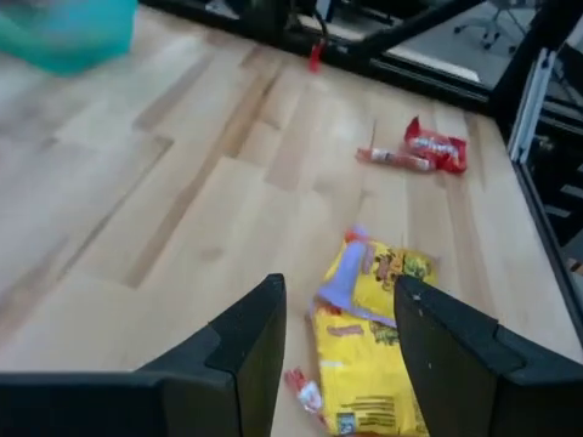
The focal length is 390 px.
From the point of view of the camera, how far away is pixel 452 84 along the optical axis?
567mm

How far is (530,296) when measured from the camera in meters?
0.313

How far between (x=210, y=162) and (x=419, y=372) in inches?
11.45

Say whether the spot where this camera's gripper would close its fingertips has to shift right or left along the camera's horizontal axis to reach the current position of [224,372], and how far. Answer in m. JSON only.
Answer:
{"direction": "left", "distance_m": 0.024}

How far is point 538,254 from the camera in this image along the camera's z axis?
0.356 meters

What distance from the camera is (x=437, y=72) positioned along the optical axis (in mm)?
580

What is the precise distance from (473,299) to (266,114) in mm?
273

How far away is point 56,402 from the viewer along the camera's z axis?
36mm

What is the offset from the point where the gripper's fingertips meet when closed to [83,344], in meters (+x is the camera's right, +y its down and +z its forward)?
(-0.126, 0.048, 0.105)

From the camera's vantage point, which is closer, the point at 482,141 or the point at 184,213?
the point at 184,213

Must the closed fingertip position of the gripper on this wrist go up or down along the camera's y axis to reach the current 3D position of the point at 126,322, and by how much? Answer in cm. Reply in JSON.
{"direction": "down", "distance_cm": 3.9}

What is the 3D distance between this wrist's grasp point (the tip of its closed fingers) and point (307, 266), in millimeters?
178

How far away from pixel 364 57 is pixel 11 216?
1.524ft

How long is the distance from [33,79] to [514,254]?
47.5 centimetres

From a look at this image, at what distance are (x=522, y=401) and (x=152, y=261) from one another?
0.243 m

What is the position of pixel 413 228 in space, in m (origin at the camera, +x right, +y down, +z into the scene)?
(0.108, 0.009, 0.343)

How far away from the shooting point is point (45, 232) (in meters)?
0.259

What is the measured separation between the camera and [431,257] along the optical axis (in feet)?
0.968

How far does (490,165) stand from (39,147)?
17.92 inches

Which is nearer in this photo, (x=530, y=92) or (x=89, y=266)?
(x=89, y=266)

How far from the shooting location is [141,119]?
0.370 m

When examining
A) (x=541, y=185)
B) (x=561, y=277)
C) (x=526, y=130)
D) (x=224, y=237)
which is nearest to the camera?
(x=224, y=237)

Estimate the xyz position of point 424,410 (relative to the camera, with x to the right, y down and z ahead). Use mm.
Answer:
(29, 42, 85)

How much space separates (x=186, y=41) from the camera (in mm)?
506

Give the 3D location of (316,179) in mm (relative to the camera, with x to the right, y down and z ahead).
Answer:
(23, -36, 363)

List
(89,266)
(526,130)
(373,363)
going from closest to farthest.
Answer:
(373,363)
(89,266)
(526,130)

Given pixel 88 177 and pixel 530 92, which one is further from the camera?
pixel 530 92
